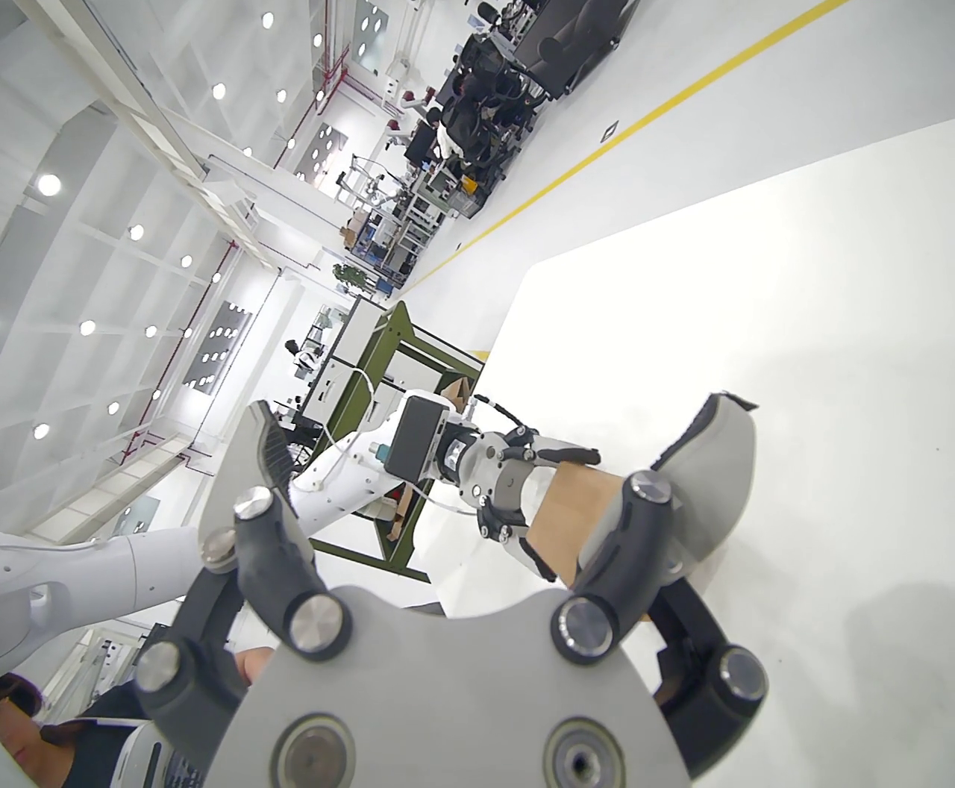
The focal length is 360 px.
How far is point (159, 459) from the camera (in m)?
4.520
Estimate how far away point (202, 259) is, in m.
4.738
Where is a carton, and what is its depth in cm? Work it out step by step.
Location: (574, 508)
Edge pixels: (545, 563), (594, 469)
Size in the image = √((594 - 545)² + (563 - 469)²) = 106 px
Physical size ≈ 7.8 cm
Depth = focal length · physical size / size in the image = 360 · 7.8 / 106 = 26.5 cm
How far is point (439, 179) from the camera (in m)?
3.101
